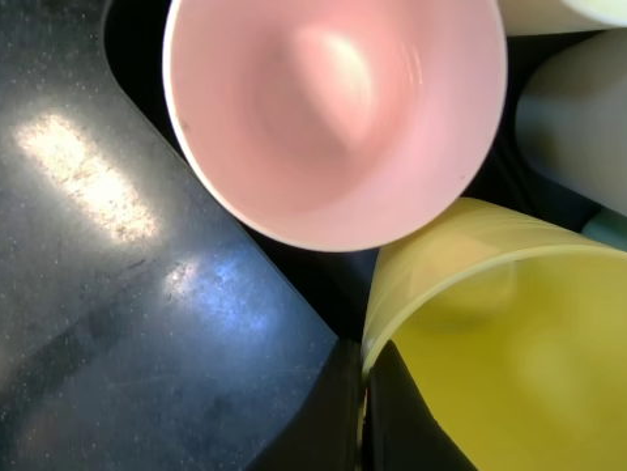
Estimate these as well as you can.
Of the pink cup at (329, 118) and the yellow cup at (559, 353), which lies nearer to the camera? yellow cup
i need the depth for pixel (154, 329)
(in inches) 7.6
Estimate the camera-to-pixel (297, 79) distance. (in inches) 6.1
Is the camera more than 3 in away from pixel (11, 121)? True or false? true
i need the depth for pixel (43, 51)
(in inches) 6.4
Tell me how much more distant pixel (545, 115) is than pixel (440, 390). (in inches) 1.0
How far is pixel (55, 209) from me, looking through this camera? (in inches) 6.9
